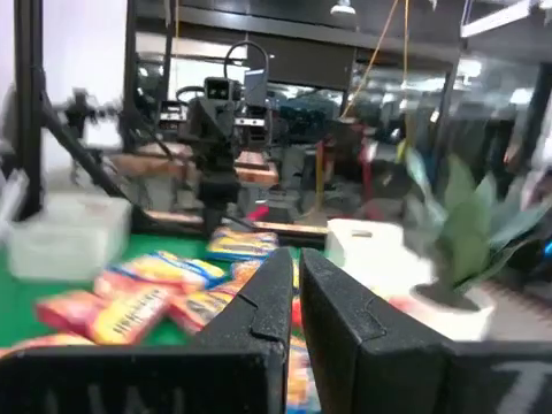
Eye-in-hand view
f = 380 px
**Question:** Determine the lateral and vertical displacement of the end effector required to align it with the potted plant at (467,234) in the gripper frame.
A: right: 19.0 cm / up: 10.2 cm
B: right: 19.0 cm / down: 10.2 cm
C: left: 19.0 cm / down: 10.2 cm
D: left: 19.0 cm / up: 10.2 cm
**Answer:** B: right: 19.0 cm / down: 10.2 cm

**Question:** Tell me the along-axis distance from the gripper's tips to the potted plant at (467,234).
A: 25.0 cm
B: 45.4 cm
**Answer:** A: 25.0 cm

